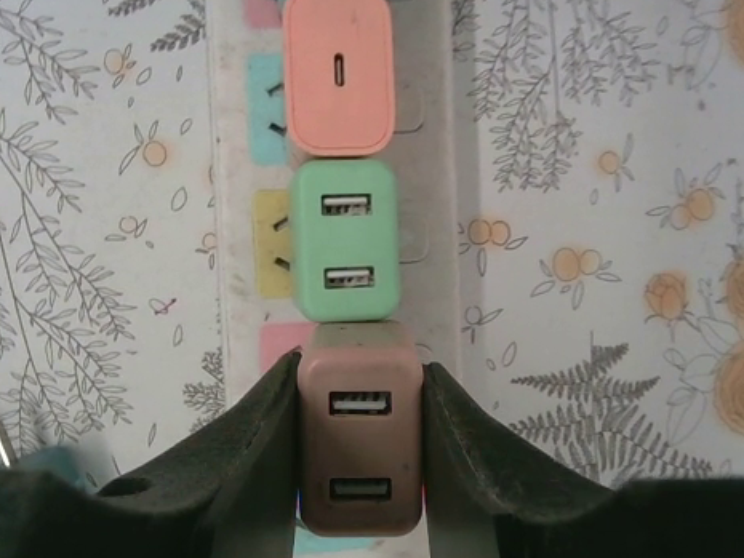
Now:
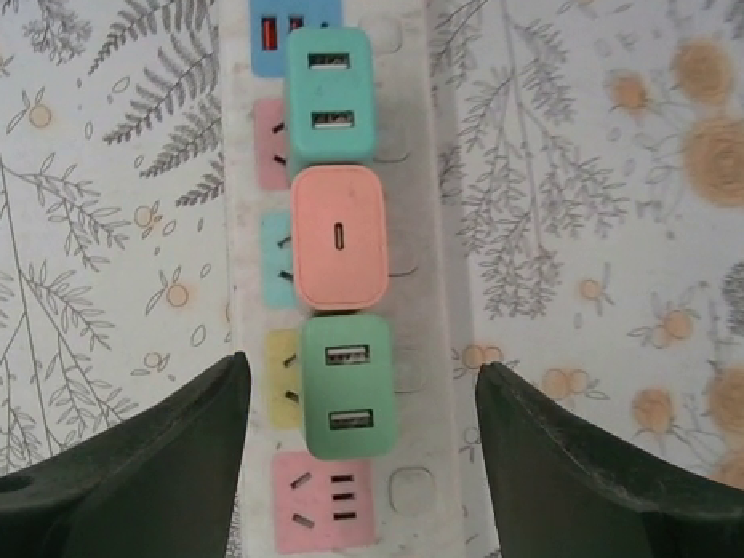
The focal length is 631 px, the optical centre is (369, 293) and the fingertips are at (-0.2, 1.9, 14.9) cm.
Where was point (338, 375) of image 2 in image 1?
[335, 227]
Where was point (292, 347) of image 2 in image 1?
[282, 209]
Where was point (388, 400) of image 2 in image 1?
[390, 258]
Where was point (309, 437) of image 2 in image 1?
[301, 298]
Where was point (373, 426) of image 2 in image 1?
[373, 286]
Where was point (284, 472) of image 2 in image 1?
[273, 345]
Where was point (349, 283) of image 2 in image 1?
[350, 125]
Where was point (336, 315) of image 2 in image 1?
[335, 160]
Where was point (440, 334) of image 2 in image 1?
[447, 202]
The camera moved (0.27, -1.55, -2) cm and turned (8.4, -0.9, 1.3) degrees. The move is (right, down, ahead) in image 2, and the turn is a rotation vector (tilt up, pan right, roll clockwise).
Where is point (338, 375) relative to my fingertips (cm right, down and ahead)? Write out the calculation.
In image 1: (335, 227)
Lens distortion: small
Without the rotation = (335, 227) rotated by (-8.4, 0.9, -1.3) degrees = (345, 320)
Shift in y = 320 − 375 = -55 px
Pixels from centre = 320 − 293 = 27 px
Depth = (focal length × move down − pixels from centre × move ahead) / shift = (631 × (-1.55) − 27 × (-2)) / (-55) = (-978.05 − (-54)) / (-55) = -924.05 / (-55) = 16.8 cm
Right of the camera = (x − centre x) × depth / focal length = (338 − 369) × 16.8 / 631 = -0.8 cm
Down from the camera = (y − centre y) × depth / focal length = (375 − 293) × 16.8 / 631 = 2.2 cm
Offset = (right, down, depth) − fingertips = (-0.8, 2.2, 16.8) − (-0.2, 1.9, 14.9) = (-0.6, 0.3, 1.9) cm
Would closing now pinch that exact spot? maybe
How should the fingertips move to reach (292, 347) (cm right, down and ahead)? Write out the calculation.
In image 1: (282, 209)
Lens distortion: small
Without the rotation = (282, 209) rotated by (-8.4, 0.9, -1.3) degrees = (292, 304)
Shift in y = 304 − 347 = -43 px
Pixels from centre = 304 − 293 = 11 px
Depth = (focal length × move down − pixels from centre × move ahead) / shift = (631 × (-1.55) − 11 × (-2)) / (-43) = (-978.05 − (-22)) / (-43) = -956.05 / (-43) = 22.2 cm
Right of the camera = (x − centre x) × depth / focal length = (292 − 369) × 22.2 / 631 = -2.7 cm
Down from the camera = (y − centre y) × depth / focal length = (347 − 293) × 22.2 / 631 = 1.9 cm
Offset = (right, down, depth) − fingertips = (-2.7, 1.9, 22.2) − (-0.2, 1.9, 14.9) = (-2.5, 0.0, 7.3) cm
Would closing now pinch that exact spot? no
